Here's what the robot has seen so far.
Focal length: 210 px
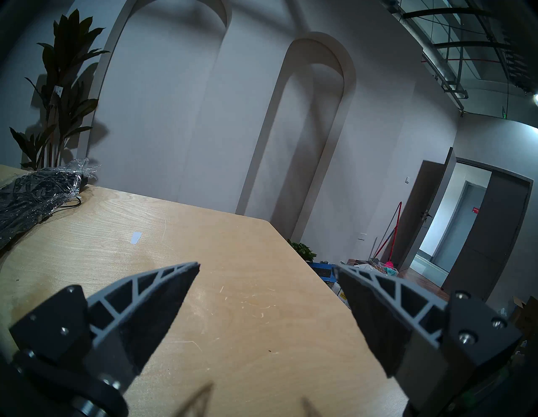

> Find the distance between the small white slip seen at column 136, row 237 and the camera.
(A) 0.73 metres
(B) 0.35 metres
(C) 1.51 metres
B
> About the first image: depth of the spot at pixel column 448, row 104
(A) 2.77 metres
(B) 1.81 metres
A
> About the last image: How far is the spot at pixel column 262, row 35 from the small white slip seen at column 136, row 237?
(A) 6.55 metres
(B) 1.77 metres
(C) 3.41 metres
B
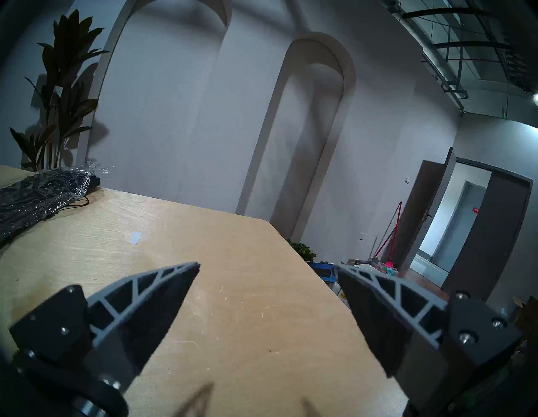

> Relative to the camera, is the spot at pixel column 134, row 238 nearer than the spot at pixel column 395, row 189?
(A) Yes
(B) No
A
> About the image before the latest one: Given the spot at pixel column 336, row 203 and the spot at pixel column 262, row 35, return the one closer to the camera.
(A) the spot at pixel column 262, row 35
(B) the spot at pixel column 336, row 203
A
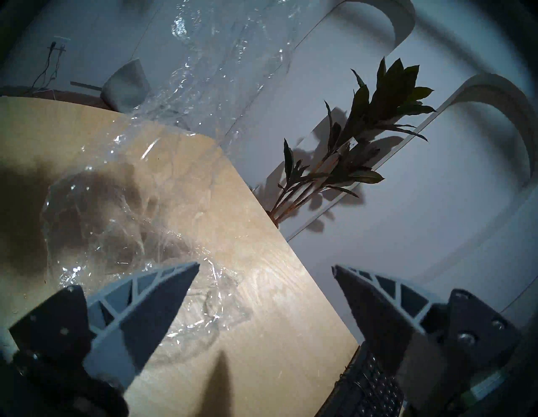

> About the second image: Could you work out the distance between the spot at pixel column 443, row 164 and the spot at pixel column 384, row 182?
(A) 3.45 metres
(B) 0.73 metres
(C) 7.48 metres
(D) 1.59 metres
D
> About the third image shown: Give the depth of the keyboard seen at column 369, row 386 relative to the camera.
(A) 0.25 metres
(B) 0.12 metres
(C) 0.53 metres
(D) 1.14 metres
A
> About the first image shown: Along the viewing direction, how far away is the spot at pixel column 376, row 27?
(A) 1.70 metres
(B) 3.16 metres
A
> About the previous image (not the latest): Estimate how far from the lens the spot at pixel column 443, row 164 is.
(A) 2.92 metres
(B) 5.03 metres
A
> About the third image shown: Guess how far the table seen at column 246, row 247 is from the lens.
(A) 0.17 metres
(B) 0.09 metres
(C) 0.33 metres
C
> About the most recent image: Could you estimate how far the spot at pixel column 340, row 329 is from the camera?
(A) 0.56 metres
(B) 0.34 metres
B
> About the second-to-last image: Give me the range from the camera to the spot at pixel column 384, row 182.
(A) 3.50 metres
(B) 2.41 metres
B
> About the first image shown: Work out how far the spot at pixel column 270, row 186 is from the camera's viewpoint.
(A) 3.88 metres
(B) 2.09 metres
B
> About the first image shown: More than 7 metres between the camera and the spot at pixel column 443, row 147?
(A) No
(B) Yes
A
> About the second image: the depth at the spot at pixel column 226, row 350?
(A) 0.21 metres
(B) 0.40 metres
A
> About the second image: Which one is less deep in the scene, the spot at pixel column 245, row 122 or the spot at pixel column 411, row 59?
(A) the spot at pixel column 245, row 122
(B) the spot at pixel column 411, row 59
A
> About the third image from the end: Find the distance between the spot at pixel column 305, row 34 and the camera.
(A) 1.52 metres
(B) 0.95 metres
A
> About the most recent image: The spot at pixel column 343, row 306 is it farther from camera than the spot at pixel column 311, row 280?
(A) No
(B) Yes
B
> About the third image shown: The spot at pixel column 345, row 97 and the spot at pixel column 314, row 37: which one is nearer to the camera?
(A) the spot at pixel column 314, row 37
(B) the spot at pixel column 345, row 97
B
